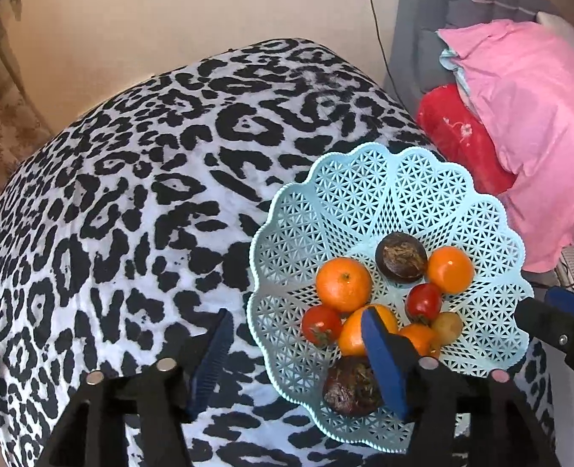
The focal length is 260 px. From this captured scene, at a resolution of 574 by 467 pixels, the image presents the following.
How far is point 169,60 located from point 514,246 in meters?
1.189

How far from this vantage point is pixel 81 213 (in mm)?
233

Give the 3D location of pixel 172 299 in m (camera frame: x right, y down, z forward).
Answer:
(-0.096, 0.054, 0.197)

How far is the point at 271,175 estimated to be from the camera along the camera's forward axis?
0.792 feet

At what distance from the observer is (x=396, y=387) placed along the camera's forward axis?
0.219ft

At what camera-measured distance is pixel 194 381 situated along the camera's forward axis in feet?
0.217

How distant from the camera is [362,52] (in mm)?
1013

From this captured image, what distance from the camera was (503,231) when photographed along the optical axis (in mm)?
162

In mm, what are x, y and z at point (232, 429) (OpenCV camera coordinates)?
(-43, 147, 153)

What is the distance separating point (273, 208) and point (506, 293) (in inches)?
7.81

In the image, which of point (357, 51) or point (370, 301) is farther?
point (357, 51)

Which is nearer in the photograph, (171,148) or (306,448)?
(306,448)

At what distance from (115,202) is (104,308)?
0.111m

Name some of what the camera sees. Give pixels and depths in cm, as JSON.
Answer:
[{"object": "blue lattice basket", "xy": [384, 186], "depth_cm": 20.6}]

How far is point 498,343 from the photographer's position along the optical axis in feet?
0.458

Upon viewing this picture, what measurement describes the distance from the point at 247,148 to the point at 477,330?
0.273 metres

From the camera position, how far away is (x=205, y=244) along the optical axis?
21.6 cm

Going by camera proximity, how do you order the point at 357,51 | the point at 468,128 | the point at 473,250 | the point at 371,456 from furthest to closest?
the point at 357,51 → the point at 468,128 → the point at 473,250 → the point at 371,456
